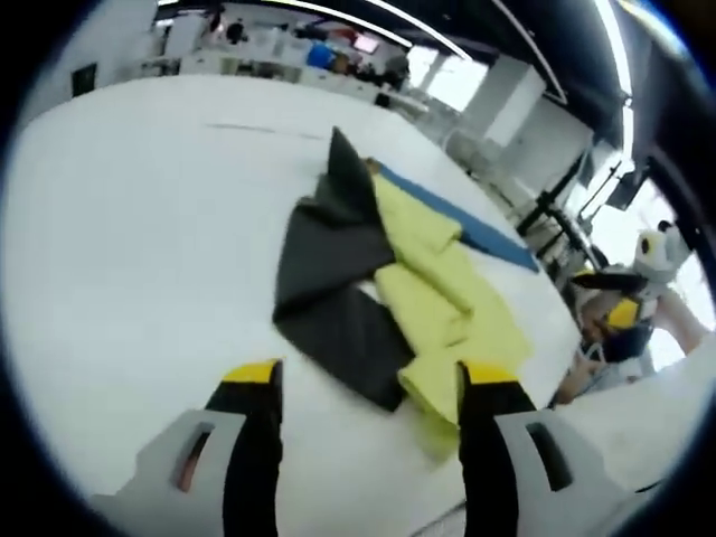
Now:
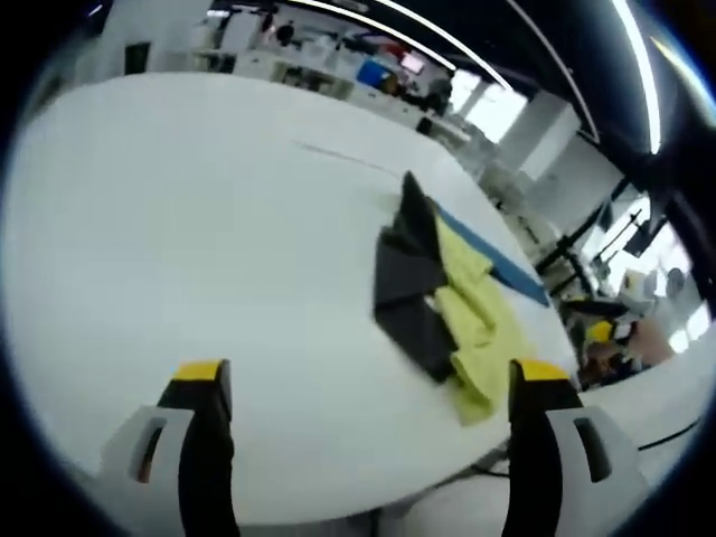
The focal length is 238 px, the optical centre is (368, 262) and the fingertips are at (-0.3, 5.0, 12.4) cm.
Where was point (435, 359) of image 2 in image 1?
[381, 379]
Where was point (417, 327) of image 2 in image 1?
[345, 333]
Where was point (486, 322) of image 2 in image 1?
[459, 308]
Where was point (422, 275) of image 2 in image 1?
[353, 253]
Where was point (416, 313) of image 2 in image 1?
[342, 312]
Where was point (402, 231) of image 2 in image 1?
[326, 198]
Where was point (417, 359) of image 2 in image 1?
[350, 383]
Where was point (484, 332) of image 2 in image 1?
[459, 323]
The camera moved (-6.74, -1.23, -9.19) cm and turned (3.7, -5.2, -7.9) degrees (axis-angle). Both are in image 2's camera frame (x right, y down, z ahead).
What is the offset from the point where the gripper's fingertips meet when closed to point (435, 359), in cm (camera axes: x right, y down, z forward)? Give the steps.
In image 1: (381, 379)
Lens distortion: too large to triangulate
Estimated depth ≈ 24.6 cm
Right of the camera ≈ 7.7 cm
Down from the camera ≈ 11.0 cm
Offset = (right, down, depth) − fingertips = (7.7, 11.0, 24.6) − (-0.3, 5.0, 12.4) = (8.0, 6.0, 12.2) cm
Would closing now pinch that exact spot? no
